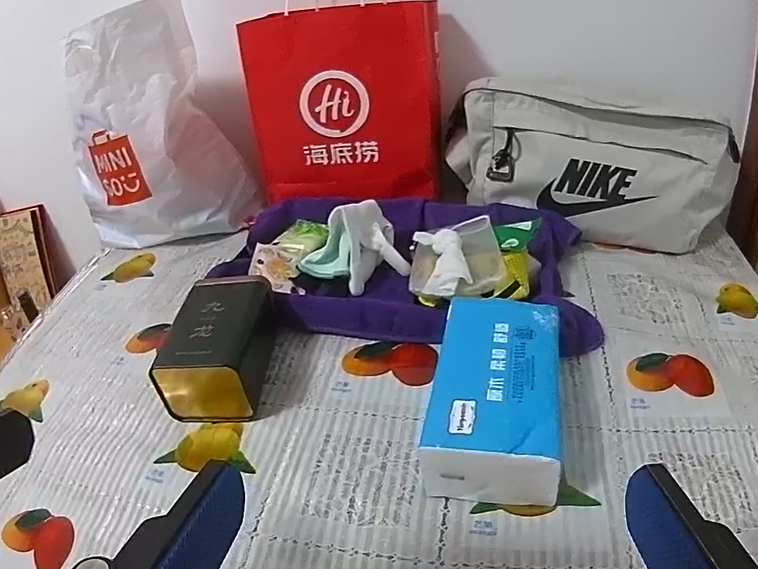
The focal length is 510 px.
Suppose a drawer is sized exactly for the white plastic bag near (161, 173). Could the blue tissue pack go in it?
yes
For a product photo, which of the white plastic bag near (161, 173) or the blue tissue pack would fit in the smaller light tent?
the blue tissue pack
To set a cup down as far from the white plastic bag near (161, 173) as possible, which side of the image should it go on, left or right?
right
